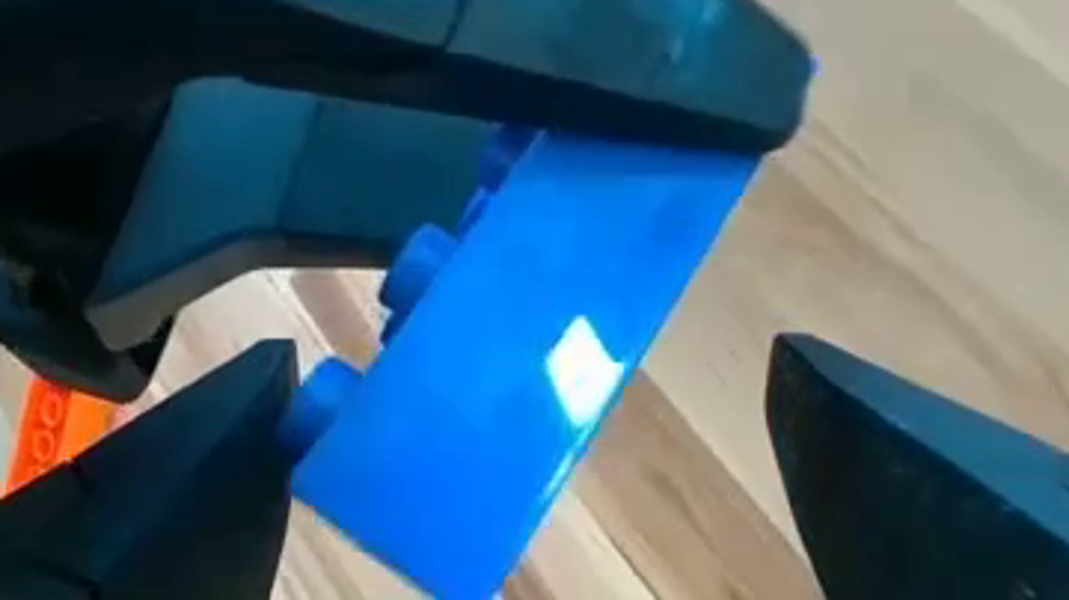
the blue oblong block @ (449, 447) how wide
Answer: approx. 1.9 centimeters
What is the longest dimension of the blue oblong block @ (449, 447)?
Answer: approx. 4.3 centimeters
For this image, determine the depth of the blue oblong block @ (449, 447).
Answer: approx. 8.4 centimeters
